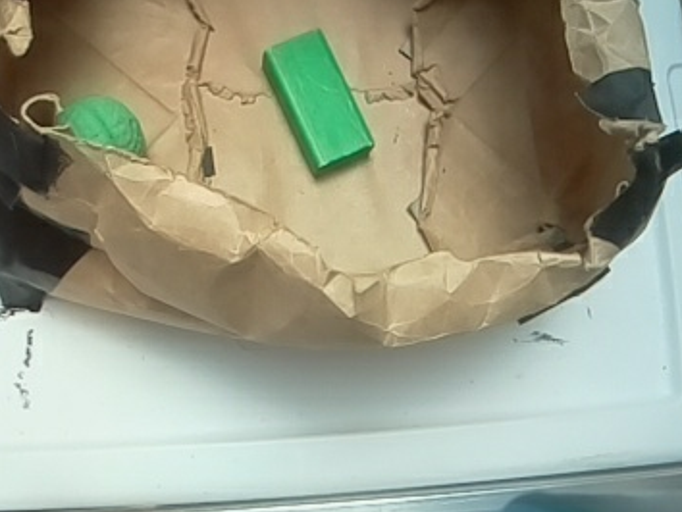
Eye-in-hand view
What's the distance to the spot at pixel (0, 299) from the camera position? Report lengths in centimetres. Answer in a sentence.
The estimated depth of the spot at pixel (0, 299) from the camera is 27.2 cm.
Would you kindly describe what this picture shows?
An open, crumpled brown paper container with black tape on its edges sits on a white surface, holding a green rectangular block and a round green ball.
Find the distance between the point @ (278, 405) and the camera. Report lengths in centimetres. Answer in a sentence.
As far as I can tell, the point @ (278, 405) is 28.4 cm from the camera.
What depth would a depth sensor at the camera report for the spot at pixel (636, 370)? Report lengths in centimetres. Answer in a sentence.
The spot at pixel (636, 370) appears at a camera distance of 31.5 cm.
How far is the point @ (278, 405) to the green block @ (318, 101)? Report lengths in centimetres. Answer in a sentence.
The distance separating the point @ (278, 405) and the green block @ (318, 101) is roughly 13.9 cm.
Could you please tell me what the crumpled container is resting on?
A white surface
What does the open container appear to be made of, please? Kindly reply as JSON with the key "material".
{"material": "brown paper"}
